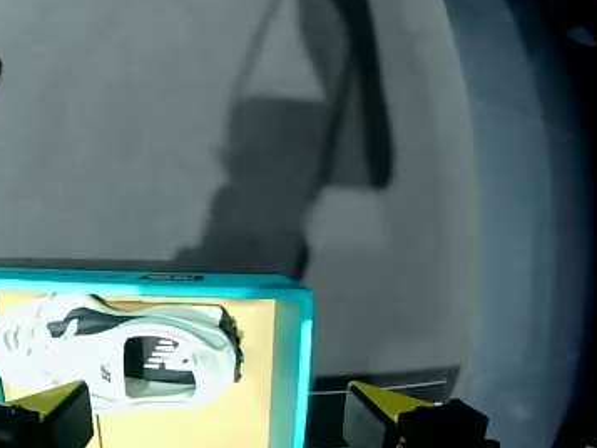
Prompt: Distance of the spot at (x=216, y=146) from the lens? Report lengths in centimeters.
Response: 38.0 cm

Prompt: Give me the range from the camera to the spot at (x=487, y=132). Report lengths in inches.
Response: 18.1 in

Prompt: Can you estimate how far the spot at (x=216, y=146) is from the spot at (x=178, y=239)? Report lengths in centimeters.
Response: 11.2 cm

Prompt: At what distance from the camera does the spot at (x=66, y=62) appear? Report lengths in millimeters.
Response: 348 mm

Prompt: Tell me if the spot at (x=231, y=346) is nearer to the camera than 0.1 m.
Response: no

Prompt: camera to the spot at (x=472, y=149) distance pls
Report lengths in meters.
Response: 0.450 m

